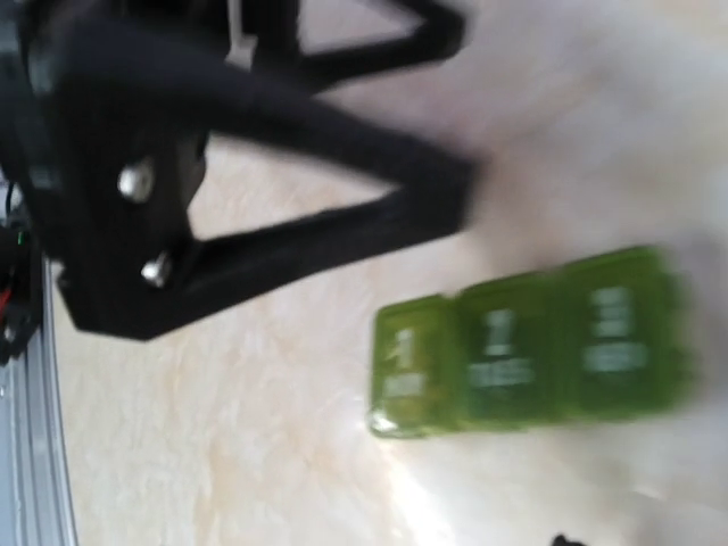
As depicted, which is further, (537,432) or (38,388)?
(38,388)

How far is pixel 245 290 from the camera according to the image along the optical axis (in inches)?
4.85

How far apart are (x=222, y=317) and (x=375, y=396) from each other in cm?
12.5

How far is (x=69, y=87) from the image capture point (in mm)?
85

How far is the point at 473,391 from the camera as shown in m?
0.150

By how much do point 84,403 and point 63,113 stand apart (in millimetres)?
298

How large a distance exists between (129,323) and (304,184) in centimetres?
15.6

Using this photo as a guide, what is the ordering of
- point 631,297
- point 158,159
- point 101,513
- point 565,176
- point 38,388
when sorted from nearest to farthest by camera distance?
point 158,159 → point 631,297 → point 565,176 → point 101,513 → point 38,388

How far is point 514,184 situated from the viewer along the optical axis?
19.2 centimetres

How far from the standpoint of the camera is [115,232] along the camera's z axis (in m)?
0.106

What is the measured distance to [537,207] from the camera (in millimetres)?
184

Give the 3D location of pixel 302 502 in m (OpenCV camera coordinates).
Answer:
(-0.021, 0.084, 0.205)

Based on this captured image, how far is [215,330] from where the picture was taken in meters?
0.273

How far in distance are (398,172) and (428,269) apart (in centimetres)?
10.1

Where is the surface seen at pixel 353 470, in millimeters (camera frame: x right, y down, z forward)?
(-2, 68, 196)

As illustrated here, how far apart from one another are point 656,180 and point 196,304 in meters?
0.134

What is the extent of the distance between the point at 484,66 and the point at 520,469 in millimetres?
150

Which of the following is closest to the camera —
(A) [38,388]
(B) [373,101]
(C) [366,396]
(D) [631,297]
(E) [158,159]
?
(E) [158,159]

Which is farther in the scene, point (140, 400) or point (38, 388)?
point (38, 388)

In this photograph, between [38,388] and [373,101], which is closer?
[373,101]

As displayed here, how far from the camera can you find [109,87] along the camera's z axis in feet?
0.284

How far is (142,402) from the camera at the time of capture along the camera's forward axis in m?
0.294

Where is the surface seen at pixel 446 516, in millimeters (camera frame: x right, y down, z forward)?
(27, 75, 169)
